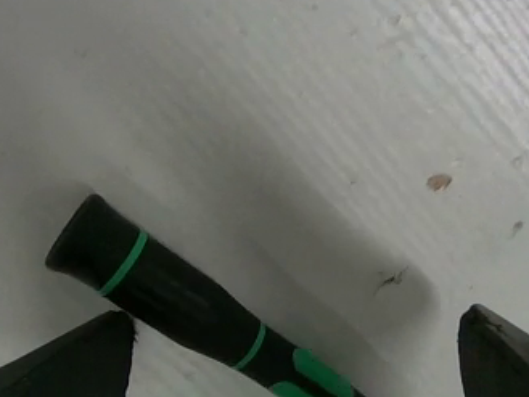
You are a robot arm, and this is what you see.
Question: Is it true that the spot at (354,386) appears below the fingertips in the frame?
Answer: yes

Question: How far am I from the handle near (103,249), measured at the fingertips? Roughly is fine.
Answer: 5 cm

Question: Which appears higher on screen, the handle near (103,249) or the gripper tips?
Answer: the handle near (103,249)

